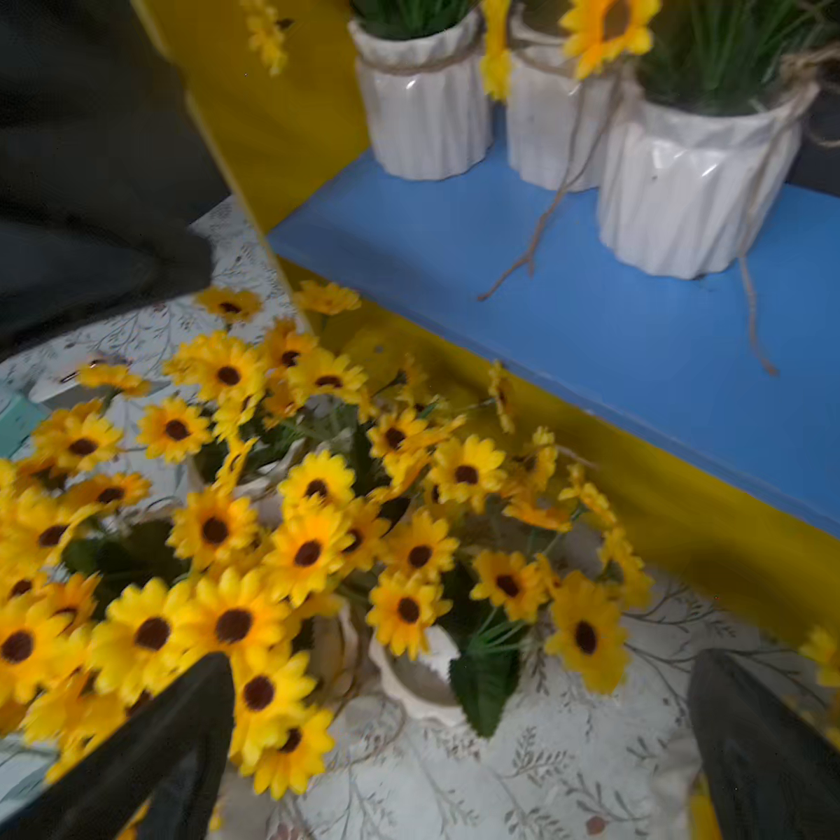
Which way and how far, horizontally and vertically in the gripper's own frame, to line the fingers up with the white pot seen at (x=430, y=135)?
31 mm left; 102 mm up.

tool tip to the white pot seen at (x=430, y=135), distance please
Roughly 322 mm.

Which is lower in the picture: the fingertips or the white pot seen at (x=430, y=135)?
The fingertips.

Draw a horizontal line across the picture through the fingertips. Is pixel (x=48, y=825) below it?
Yes.

